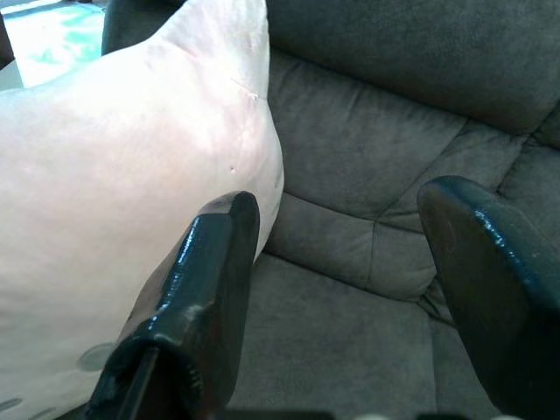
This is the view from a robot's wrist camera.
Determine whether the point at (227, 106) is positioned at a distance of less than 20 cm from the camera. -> nope
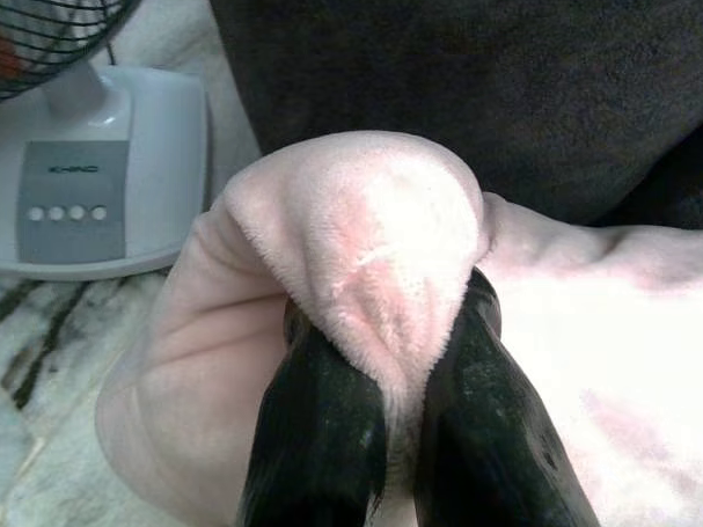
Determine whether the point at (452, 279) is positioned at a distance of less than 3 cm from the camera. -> nope
